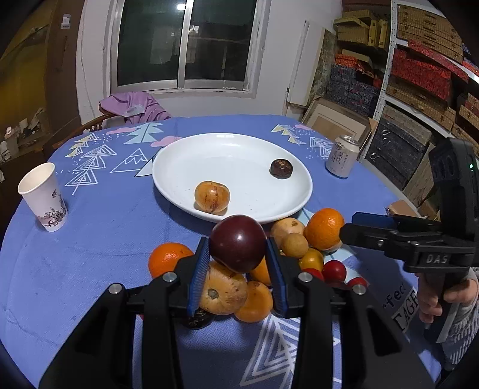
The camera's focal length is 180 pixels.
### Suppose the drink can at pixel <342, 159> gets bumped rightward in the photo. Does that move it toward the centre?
no

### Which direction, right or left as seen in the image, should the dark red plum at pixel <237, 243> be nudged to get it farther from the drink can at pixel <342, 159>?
left

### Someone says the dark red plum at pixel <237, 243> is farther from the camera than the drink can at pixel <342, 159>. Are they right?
no

